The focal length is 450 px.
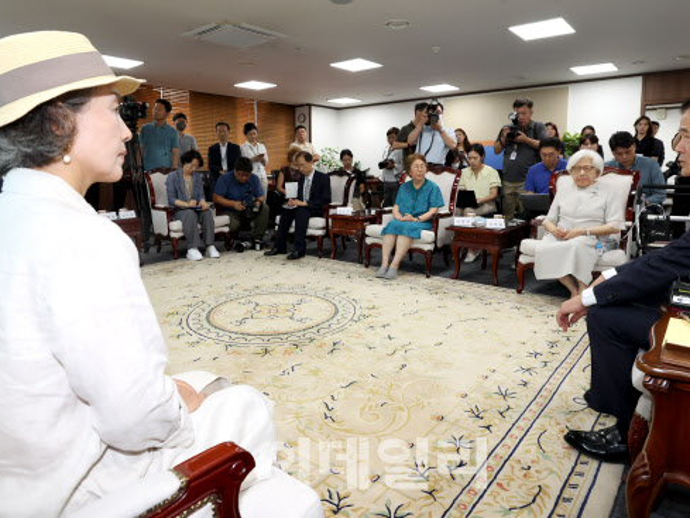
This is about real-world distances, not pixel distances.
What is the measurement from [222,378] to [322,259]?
4.29 metres

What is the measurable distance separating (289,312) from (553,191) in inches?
103

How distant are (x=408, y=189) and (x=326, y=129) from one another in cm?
944

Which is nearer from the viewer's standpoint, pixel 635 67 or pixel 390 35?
pixel 390 35

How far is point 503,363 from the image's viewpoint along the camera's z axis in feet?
8.33

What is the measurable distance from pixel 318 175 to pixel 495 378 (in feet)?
12.7

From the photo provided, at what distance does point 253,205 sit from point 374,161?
7.86 m

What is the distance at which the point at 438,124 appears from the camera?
17.4ft

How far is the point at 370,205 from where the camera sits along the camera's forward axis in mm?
7371

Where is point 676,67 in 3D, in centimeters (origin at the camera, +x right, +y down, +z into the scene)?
(584, -338, 766)

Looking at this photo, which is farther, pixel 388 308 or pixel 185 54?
pixel 185 54

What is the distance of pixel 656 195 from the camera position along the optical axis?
14.7ft

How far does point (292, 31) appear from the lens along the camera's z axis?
590 cm

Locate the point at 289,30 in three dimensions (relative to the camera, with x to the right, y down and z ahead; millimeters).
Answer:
(-688, -2909, 5844)

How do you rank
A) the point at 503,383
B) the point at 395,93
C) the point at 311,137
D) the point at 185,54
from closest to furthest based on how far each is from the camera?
the point at 503,383 → the point at 185,54 → the point at 395,93 → the point at 311,137

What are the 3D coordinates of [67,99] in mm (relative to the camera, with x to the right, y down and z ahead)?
(-521, -301, 892)

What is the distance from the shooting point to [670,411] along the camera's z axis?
1076 millimetres

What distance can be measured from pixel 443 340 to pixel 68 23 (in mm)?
5849

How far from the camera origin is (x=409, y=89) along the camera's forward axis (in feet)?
33.7

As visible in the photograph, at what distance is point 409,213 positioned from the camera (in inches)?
184

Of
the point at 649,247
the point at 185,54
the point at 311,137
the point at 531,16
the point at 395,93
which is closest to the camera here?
the point at 649,247

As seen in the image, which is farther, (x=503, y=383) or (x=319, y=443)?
(x=503, y=383)

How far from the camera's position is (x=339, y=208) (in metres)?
5.44
